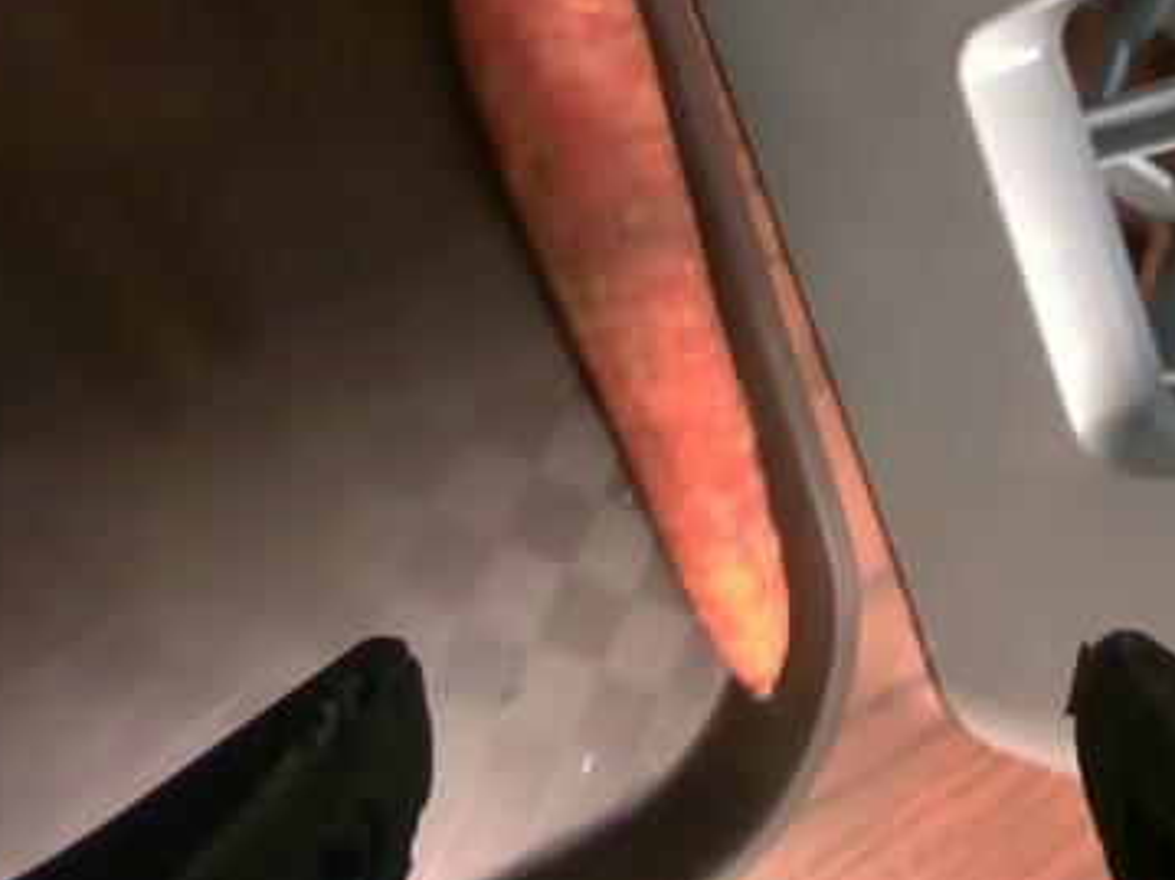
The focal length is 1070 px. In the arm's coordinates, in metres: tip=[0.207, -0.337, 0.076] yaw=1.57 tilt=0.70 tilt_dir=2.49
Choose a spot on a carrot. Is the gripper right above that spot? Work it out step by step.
Carrot: pixel (551, 34)
Spot straight below the gripper: (499, 565)
Offset right in the image ≈ -0.002 m
Offset up in the image ≈ 0.078 m
Image right, in the arm's axes = (cos(yaw), sin(yaw)) = (cos(1.57), sin(1.57)) = (0.001, 1.000)
Image up, in the arm's axes = (-sin(yaw), cos(yaw)) = (-1.000, 0.001)
Move = offset right × image right + offset up × image up = -0.002 × (0.001, 1.000) + 0.078 × (-1.000, 0.001) = (-0.078, -0.002) m
Goal = tip + move = (0.207, -0.337) + (-0.078, -0.002) = (0.129, -0.339) m
Distance to move = √((-0.078)² + (-0.002)²) = 0.078 m
Lined up (within 0.02 m)? 0.078 ≥ 0.02, so no
